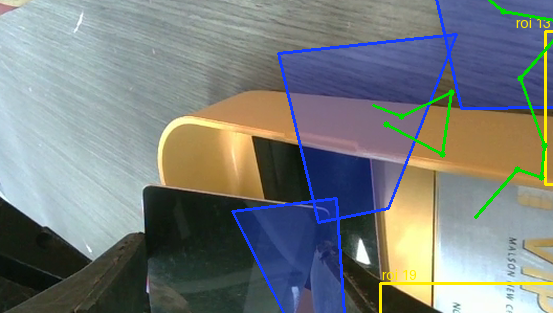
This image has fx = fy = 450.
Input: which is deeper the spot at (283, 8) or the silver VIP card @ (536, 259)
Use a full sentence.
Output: Comparing the spot at (283, 8) with the silver VIP card @ (536, 259), the object at greater depth is the spot at (283, 8).
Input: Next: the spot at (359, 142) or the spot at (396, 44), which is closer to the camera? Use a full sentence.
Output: Of the spot at (396, 44) and the spot at (359, 142), the one nearer the lens is the spot at (359, 142).
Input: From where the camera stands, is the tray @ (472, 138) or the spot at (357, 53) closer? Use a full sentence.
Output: Out of the tray @ (472, 138) and the spot at (357, 53), closest to the camera is the tray @ (472, 138).
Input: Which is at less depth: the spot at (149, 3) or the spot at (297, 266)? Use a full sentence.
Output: Of the spot at (149, 3) and the spot at (297, 266), nearest the camera position is the spot at (297, 266).
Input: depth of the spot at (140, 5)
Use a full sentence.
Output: The depth of the spot at (140, 5) is 23.6 centimeters.
